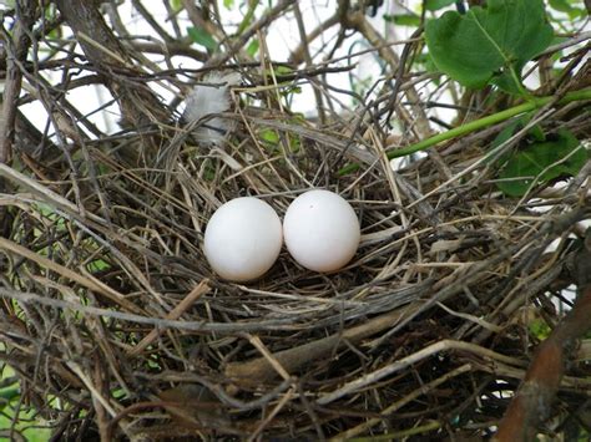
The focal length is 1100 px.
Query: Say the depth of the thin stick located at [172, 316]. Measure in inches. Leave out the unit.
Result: 11.8
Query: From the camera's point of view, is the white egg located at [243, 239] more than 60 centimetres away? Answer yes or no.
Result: No.
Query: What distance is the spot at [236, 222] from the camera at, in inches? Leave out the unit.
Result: 13.3
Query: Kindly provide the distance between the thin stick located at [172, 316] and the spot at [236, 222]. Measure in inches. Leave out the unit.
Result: 1.9
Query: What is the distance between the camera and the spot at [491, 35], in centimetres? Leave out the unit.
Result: 32.9
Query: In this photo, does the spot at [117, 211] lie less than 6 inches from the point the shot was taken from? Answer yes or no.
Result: No.
